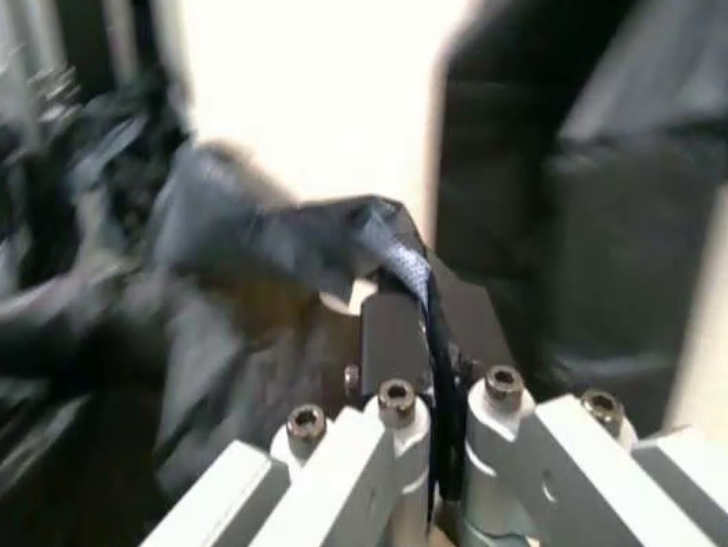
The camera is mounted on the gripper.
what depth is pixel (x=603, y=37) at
Approx. 25.4 cm
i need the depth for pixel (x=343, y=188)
Approx. 51.3 cm
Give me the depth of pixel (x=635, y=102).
Approx. 22.3 cm
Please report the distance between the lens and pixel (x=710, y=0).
Approx. 21.1 cm
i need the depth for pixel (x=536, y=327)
Approx. 31.3 cm
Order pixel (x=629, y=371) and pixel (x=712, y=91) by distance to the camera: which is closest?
Pixel (x=712, y=91)
